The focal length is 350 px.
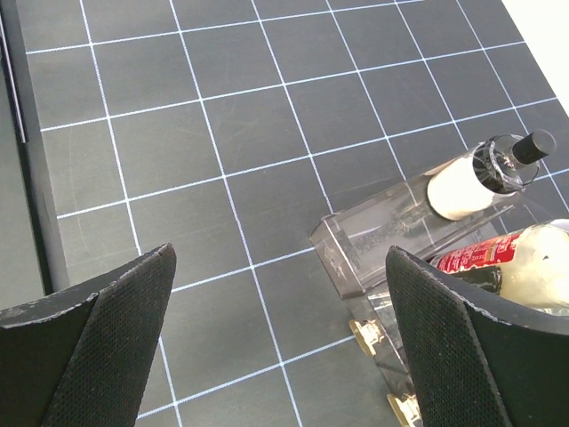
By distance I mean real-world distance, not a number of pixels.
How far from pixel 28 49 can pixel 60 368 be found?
47.8cm

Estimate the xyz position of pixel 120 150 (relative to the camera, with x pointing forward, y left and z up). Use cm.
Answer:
(39.2, 18.7, 7.1)

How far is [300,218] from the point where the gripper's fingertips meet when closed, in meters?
0.255

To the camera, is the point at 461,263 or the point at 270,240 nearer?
the point at 461,263

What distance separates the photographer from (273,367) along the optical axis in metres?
0.354

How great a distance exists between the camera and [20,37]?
411 millimetres

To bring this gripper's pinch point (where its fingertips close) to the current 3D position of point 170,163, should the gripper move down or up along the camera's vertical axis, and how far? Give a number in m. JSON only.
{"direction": "up", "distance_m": 0.075}

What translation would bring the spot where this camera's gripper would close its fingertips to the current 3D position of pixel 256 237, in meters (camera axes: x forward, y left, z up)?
(0.240, 0.030, -0.009)

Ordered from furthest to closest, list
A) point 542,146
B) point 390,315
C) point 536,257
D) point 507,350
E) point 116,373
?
point 390,315 → point 542,146 → point 536,257 → point 116,373 → point 507,350

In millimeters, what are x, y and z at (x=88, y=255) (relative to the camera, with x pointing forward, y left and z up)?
(356, 203, -44)

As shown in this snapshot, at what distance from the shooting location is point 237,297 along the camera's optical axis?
0.368 m

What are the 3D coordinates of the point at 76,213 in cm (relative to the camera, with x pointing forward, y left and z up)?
(36.5, 22.2, -0.1)

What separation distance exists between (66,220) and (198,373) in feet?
0.688

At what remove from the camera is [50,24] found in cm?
42.1

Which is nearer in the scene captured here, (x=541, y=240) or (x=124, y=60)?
(x=541, y=240)

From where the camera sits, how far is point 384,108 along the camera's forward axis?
0.466 meters

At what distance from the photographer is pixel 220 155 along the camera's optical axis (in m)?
0.410

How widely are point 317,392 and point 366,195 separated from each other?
228mm

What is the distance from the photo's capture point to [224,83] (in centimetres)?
43.8

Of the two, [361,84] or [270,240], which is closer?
[270,240]

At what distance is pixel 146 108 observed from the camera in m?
0.411

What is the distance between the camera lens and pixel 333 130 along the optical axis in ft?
1.457

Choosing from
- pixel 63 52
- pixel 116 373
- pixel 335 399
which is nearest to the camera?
pixel 116 373

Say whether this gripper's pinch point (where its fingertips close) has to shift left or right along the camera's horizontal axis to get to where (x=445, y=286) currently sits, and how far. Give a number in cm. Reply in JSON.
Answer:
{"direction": "right", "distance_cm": 4.9}

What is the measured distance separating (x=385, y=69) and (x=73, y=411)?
1.674ft

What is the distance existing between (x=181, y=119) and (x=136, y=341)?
34.7cm

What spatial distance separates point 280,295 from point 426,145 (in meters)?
0.276
